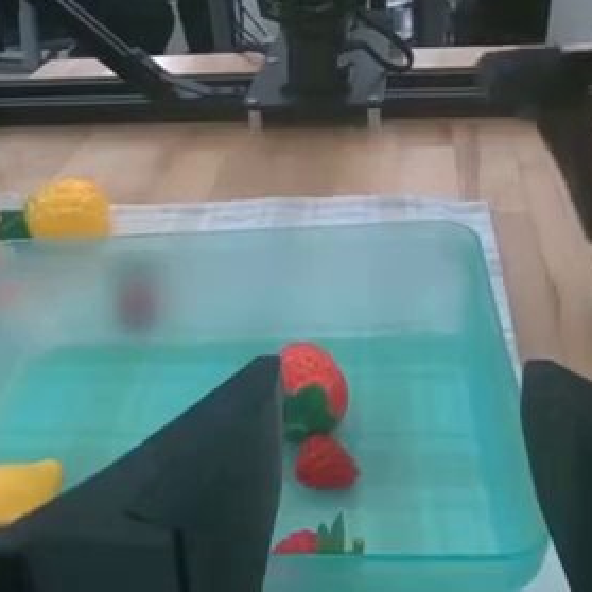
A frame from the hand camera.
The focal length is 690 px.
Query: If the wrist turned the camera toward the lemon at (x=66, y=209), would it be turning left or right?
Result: Left
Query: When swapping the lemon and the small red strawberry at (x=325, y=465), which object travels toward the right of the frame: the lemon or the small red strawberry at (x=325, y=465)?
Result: The lemon
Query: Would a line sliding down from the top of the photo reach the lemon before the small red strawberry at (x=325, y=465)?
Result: Yes
